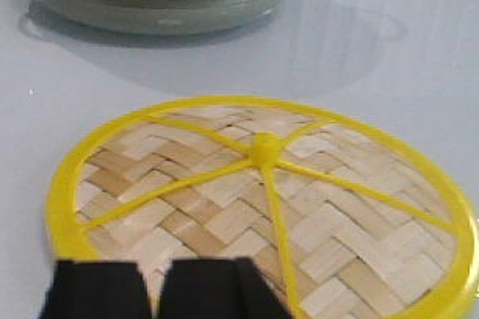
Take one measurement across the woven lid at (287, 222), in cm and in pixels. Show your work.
True size ≈ 21.5 cm
Endpoints: (83, 142), (473, 296)
Apparent size = √((473 − 83)² + (296 − 142)²) = 419 px
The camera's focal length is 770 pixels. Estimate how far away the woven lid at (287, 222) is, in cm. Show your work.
Depth = focal length × true size / apparent size = 770 × 21.5 / 419 = 39.5 cm
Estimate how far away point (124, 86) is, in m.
0.548
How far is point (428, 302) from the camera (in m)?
0.334
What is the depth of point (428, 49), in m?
0.625
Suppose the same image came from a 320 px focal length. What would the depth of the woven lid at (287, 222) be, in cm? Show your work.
Depth = focal length × true size / apparent size = 320 × 21.5 / 419 = 16.4 cm
